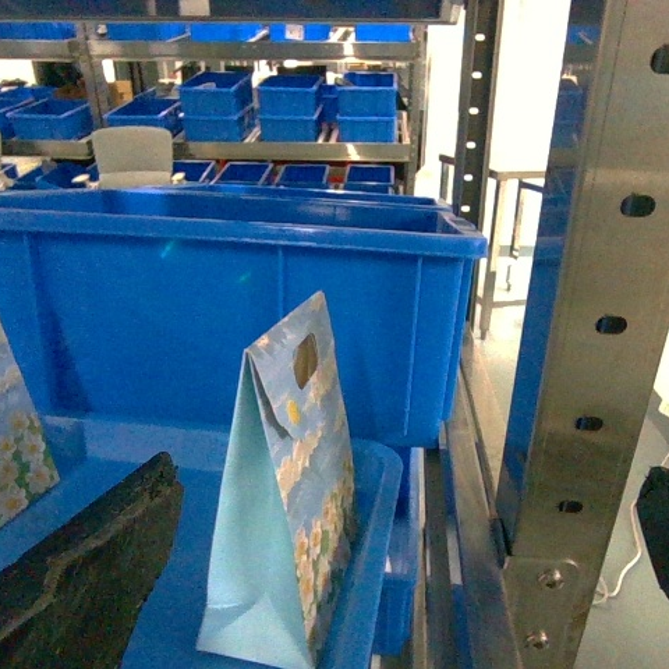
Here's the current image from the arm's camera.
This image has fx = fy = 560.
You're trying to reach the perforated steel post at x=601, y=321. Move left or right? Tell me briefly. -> It's right for the perforated steel post at x=601, y=321.
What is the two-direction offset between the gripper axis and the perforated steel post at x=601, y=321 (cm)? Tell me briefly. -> You'd move 8.8 centimeters right and 3.6 centimeters down.
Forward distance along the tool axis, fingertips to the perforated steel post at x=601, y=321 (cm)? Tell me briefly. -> 13.1 centimeters in the pointing direction.
